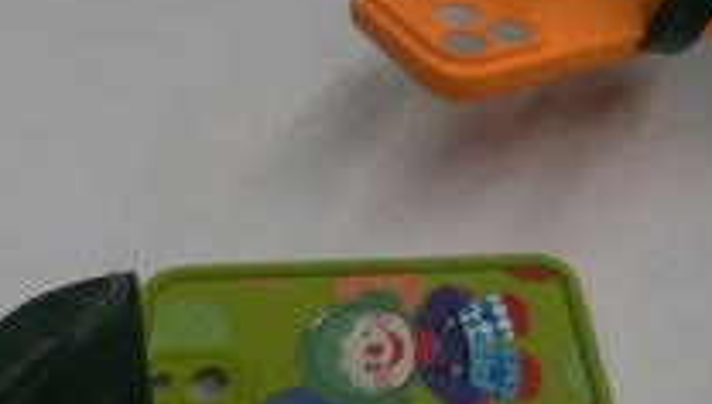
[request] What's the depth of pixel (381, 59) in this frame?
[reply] Estimated at 0.373 meters.
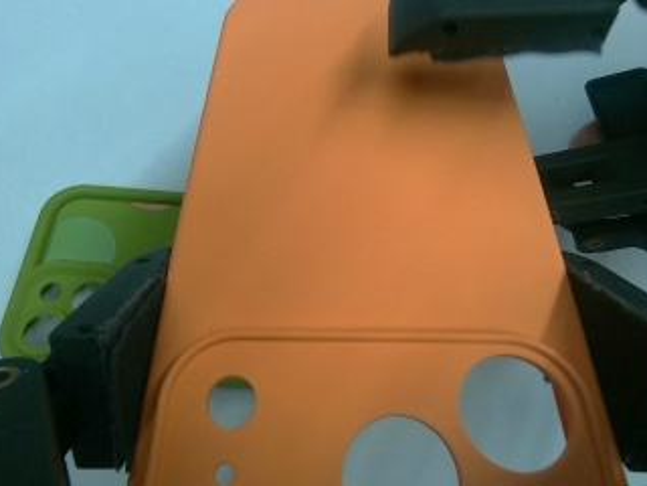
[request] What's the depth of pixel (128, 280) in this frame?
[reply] Estimated at 0.075 meters.
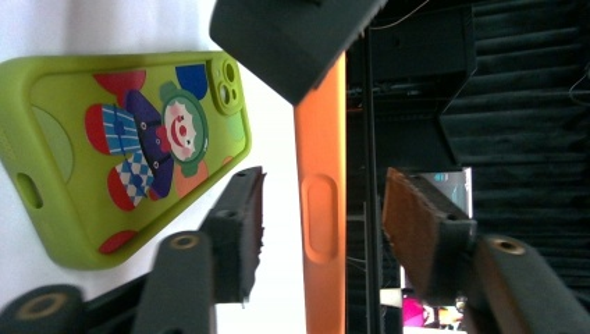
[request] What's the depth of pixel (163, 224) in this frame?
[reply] Estimated at 0.138 meters.
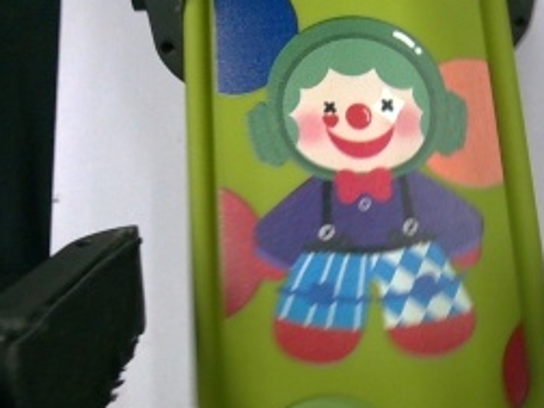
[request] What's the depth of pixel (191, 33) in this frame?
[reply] Estimated at 0.110 meters.
